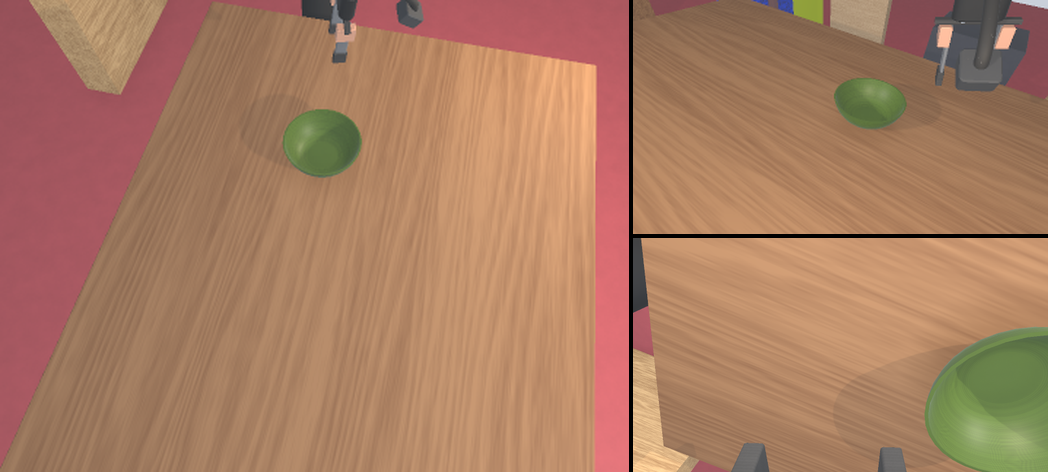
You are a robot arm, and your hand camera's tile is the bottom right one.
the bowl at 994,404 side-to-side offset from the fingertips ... 15.5 cm to the right
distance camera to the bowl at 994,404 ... 25.2 cm
